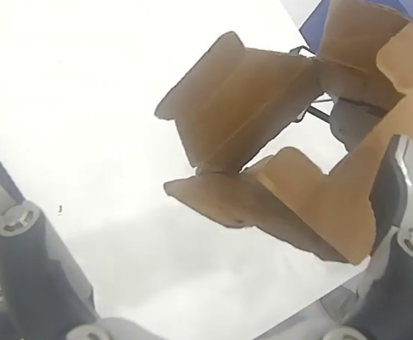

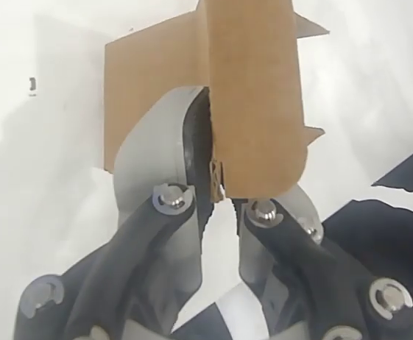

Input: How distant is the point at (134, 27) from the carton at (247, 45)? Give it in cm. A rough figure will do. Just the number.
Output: 18
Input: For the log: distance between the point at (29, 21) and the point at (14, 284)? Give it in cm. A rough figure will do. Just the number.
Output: 16
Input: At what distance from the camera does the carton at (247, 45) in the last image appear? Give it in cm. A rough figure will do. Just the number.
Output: 9
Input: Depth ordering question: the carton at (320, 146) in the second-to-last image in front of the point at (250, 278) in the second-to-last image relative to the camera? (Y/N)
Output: N
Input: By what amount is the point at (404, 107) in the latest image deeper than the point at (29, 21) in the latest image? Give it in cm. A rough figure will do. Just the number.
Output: 23
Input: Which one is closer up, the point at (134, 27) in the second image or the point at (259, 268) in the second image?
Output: point at (259, 268) in the second image
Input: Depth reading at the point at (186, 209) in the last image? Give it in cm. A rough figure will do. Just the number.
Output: 10
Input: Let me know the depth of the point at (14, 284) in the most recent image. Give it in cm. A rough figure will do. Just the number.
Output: 23
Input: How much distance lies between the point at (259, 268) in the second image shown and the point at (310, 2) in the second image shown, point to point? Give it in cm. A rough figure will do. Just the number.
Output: 32
